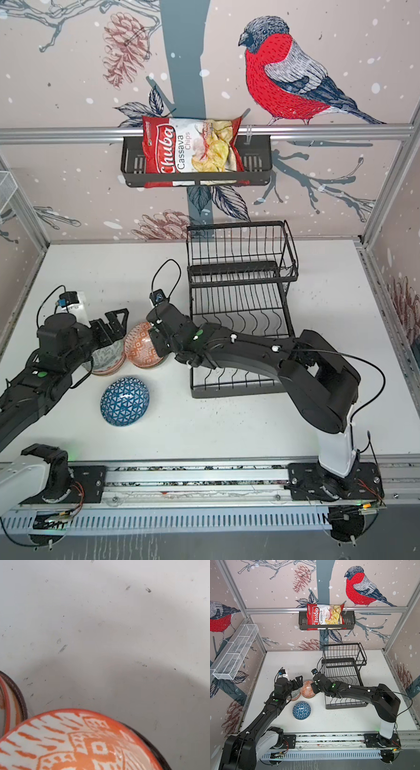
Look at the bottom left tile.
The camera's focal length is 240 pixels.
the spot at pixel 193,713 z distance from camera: 7.9 inches
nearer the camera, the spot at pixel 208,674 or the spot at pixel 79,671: The spot at pixel 208,674
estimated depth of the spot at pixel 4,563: 14.1 inches
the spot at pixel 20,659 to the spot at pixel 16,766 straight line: 5.9 inches
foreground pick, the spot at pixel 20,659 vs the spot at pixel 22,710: The spot at pixel 22,710
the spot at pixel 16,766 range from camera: 5.9 inches
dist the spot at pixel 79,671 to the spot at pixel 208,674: 5.0 inches
